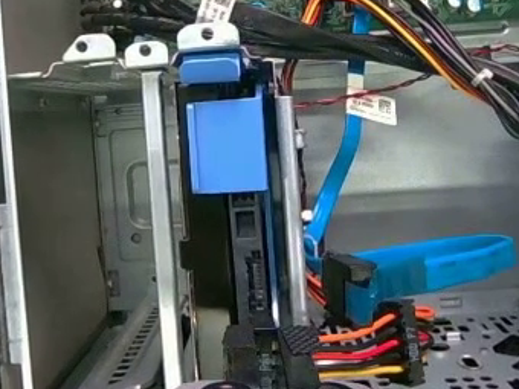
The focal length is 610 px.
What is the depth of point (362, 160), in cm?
32.5
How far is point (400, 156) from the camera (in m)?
0.323
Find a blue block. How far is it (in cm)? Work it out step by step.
Position in the image: (226, 130)
Edges: (223, 100), (230, 192)
Span in the image = √((230 − 223)² + (192 − 100)²) = 92 px
Physical span ≈ 2.6 cm
Distance = focal length × physical span / span in the image = 610 × 2.6 / 92 = 17.2 cm
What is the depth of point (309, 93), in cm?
32.6
